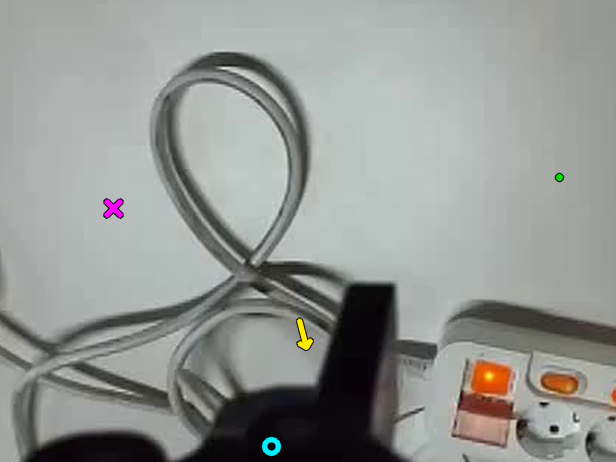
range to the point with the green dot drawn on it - 24 inches
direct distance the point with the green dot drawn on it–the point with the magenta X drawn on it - 11 inches
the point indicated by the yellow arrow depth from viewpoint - 27 inches
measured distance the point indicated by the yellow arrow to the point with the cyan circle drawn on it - 23 inches
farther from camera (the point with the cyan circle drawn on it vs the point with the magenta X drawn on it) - The point with the magenta X drawn on it
